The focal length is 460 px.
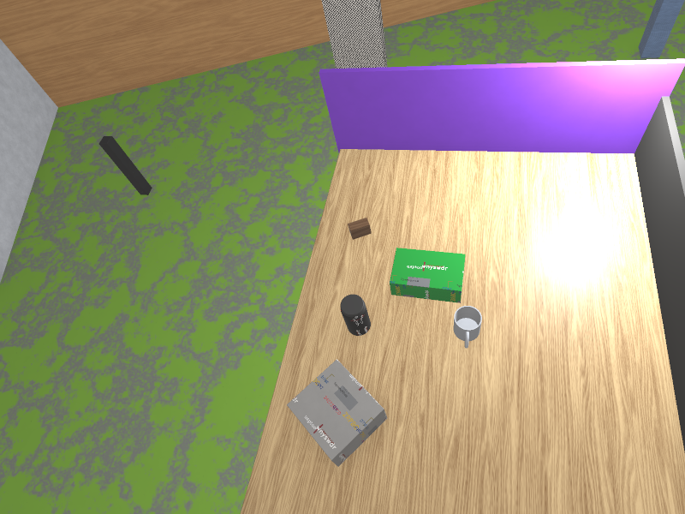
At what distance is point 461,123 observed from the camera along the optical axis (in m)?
1.63

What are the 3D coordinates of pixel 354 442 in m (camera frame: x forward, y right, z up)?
(1.178, 0.029, -0.471)

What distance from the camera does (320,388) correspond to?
1.24 m

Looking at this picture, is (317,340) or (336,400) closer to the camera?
(336,400)

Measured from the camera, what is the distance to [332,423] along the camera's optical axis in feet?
3.89

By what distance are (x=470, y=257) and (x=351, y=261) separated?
1.271 feet

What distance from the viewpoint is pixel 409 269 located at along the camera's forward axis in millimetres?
1414

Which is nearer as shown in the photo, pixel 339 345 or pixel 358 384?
pixel 358 384

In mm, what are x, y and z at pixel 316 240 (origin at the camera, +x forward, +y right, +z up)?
(1632, -92, 59)

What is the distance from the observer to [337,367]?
1263 millimetres

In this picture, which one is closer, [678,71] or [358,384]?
[358,384]

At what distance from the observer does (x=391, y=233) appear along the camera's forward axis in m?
1.59

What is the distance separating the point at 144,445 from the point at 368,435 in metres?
1.38

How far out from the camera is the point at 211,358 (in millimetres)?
2304

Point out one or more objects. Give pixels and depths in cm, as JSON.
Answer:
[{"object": "box", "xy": [337, 412], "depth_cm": 119.8}, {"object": "jar", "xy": [355, 314], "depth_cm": 129.1}, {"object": "mug", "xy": [467, 321], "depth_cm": 136.8}, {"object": "block", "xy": [360, 228], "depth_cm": 156.4}]

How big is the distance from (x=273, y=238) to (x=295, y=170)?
526 millimetres

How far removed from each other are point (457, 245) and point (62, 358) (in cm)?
216.5

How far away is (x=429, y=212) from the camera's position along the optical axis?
63.42 inches
